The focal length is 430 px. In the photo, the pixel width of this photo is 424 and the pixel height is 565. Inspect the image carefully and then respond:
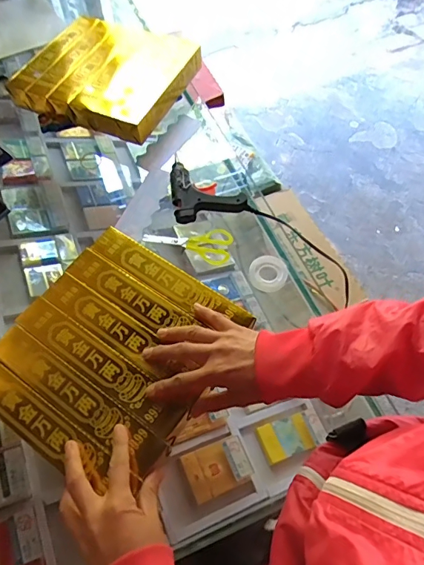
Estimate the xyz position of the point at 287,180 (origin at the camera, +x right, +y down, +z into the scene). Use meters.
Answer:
(0.296, -0.397, 1.675)

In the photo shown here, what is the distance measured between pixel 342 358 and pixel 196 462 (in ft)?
1.025

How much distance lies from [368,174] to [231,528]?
1541 mm

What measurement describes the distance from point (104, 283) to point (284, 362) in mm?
247

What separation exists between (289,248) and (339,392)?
1.553ft

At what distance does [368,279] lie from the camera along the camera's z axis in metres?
1.500

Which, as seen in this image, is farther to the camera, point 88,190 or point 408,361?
point 88,190

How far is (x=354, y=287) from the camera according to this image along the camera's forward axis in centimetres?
82.4

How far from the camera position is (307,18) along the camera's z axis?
2.147 metres

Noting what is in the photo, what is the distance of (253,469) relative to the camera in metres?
0.613

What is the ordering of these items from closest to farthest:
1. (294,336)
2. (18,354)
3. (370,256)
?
1. (294,336)
2. (18,354)
3. (370,256)

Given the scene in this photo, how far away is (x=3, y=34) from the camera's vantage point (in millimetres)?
823

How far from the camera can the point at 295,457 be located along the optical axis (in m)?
0.644

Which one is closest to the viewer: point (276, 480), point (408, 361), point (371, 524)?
point (371, 524)

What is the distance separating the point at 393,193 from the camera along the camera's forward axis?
1.642 meters

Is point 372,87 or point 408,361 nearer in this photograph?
point 408,361

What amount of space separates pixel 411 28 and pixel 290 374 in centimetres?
226.5

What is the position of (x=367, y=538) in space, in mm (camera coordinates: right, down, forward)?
(85, 141, 236)

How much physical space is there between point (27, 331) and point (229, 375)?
249 millimetres

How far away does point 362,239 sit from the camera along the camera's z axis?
1.555 meters

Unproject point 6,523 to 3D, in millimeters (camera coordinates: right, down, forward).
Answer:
(-234, 273, 489)

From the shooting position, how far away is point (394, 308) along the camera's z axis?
1.308 feet

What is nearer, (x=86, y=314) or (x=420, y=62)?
(x=86, y=314)
